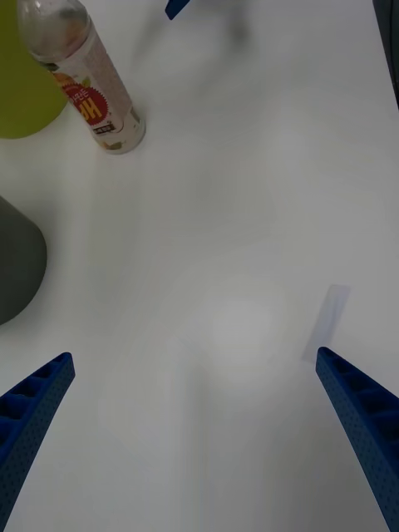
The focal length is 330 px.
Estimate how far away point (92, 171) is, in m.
0.43
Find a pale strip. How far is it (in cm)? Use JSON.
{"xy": [327, 320], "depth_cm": 31.7}
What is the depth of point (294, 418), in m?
0.29
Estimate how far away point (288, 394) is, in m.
0.30
